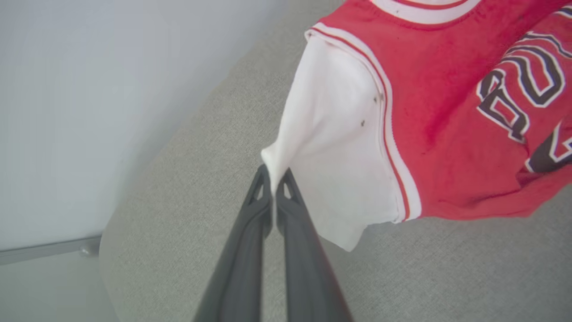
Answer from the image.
I need to know: is the spot at <149, 298> over 20 centimeters from the camera?
=> yes
the depth at the spot at <104, 86>? No need to be exact. Reply in plain English.
=> The z-distance from the camera to the spot at <104, 86> is 37 centimeters.
Looking at this photo, what's the depth of the spot at <459, 171>? No need to be exact. Reply in plain English.
=> The camera sees the spot at <459, 171> at a depth of 17 centimeters.
is the spot at <473, 173> behind the spot at <64, 256> depth-wise
=> no
What's the distance from my viewpoint to the spot at <171, 27>? No need to be exact. Reply in plain English.
=> The distance from the camera to the spot at <171, 27> is 37 centimeters.
The spot at <190, 45> — depth? No need to be exact. Reply in plain English.
=> The camera depth at the spot at <190, 45> is 42 centimeters.
Please compute the straight-line distance between the spot at <473, 173> and the spot at <64, 256>. No need to be exact. Reply in plain English.
=> The distance separating the spot at <473, 173> and the spot at <64, 256> is roughly 81 centimeters.
